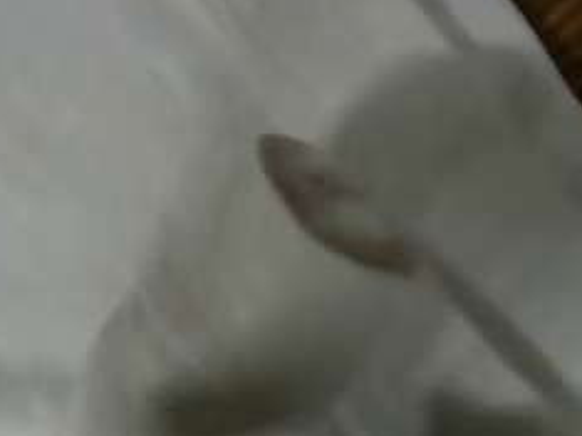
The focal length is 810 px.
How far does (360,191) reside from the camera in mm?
107

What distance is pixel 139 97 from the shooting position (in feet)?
0.399

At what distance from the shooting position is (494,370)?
0.103 meters

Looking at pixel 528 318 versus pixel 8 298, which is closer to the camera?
pixel 528 318

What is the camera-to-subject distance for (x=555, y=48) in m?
0.093

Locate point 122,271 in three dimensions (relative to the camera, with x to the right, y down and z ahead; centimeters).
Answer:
(-2.7, 0.9, 12.9)

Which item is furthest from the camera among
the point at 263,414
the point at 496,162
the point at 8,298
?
the point at 8,298

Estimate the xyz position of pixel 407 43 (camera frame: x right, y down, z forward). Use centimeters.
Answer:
(1.4, -2.2, 10.1)

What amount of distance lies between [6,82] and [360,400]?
7.9cm

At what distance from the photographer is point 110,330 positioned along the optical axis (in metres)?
0.132

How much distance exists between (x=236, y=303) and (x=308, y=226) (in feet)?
0.057

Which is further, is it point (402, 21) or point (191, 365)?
point (191, 365)

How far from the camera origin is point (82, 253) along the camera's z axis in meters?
0.132

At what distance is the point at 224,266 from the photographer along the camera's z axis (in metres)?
0.119

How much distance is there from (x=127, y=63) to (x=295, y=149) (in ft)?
0.103

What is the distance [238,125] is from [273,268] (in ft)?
0.069

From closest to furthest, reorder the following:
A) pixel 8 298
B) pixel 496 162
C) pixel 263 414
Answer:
pixel 496 162 < pixel 263 414 < pixel 8 298

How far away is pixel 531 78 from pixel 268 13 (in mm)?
36

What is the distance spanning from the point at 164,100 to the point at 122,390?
4.9cm

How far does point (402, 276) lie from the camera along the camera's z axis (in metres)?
0.106

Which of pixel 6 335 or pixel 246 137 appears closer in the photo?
pixel 246 137

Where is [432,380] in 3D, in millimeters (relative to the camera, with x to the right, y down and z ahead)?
(18, 21, 107)

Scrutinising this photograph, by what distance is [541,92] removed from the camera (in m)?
0.095
